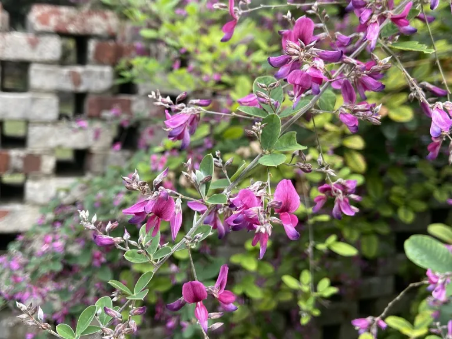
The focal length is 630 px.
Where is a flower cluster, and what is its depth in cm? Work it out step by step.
Location: (202, 294)
Endpoints: (170, 310), (229, 291)
Span in pixels = √((229 − 170)² + (310 − 291)²) = 62 px
Physical span ≈ 1.7 cm
Depth = focal length × physical span ÷ span in pixels = 630 × 1.7 ÷ 62 = 17.3 cm
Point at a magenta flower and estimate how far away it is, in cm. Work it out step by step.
Location: (288, 207)
Endpoints: (283, 179), (292, 239)
Span in pixels = √((292 − 283)² + (239 − 179)²) = 61 px
Physical span ≈ 1.6 cm
Depth = focal length × physical span ÷ span in pixels = 630 × 1.6 ÷ 61 = 16.5 cm
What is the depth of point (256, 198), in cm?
16.6
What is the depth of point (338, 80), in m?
0.190
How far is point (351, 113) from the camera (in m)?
0.187
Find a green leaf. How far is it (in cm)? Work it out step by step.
Location: (412, 46)
Endpoints: (389, 45), (434, 50)
Span in pixels = √((434 − 389)² + (50 − 45)²) = 45 px
Physical span ≈ 1.3 cm
Depth = focal length × physical span ÷ span in pixels = 630 × 1.3 ÷ 45 = 18.2 cm
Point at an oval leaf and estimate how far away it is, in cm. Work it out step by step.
Location: (207, 170)
Endpoints: (206, 193), (208, 154)
Span in pixels = √((208 − 206)² + (193 − 154)²) = 39 px
Physical span ≈ 1.1 cm
Depth = focal length × physical span ÷ span in pixels = 630 × 1.1 ÷ 39 = 17.8 cm
